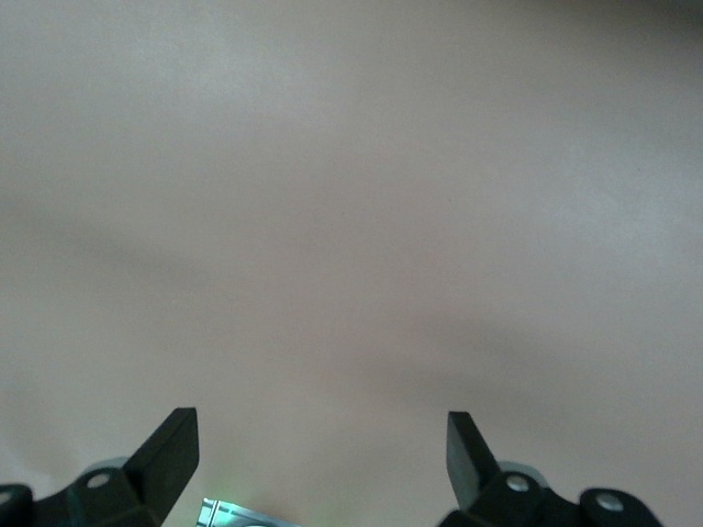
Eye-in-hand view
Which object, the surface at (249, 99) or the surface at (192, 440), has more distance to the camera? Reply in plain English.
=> The surface at (249, 99) sits farther back.
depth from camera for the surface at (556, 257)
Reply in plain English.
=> The depth is 56.8cm.
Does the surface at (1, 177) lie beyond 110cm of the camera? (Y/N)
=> N
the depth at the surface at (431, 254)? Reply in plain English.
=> I'd say 57.3cm.
